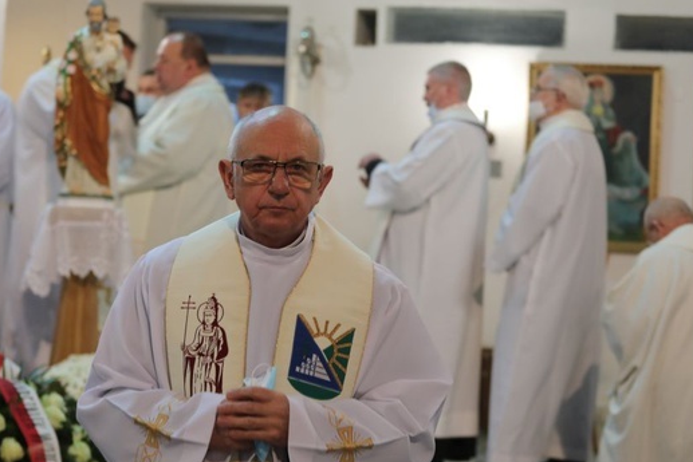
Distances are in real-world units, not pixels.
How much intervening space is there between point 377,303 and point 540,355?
4524 millimetres

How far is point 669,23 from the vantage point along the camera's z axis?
11861 mm

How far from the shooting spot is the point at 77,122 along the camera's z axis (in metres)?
8.21

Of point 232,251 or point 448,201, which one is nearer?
point 232,251

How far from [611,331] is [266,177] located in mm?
4210

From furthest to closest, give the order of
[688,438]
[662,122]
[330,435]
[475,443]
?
[662,122], [475,443], [688,438], [330,435]

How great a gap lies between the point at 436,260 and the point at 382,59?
147 inches

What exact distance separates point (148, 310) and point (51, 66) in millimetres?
5006

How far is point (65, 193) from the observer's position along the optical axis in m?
8.27

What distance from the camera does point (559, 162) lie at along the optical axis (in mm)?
8349

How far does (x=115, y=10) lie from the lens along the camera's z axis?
12.3m

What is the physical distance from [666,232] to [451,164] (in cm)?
141

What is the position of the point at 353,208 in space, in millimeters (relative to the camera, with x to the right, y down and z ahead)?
(52, -178, 12074)

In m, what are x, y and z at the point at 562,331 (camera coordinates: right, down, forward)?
(1.18, 0.55, 8.44)

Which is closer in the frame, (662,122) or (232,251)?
(232,251)

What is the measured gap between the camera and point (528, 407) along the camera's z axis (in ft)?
27.2

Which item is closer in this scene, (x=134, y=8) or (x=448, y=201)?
(x=448, y=201)

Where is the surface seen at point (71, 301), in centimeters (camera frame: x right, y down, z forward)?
(-147, 38, 820)

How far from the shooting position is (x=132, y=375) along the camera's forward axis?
3.80 metres

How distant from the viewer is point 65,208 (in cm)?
819

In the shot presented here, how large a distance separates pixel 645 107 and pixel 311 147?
8.45m

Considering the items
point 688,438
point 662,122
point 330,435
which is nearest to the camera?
point 330,435

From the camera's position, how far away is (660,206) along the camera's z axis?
772 centimetres
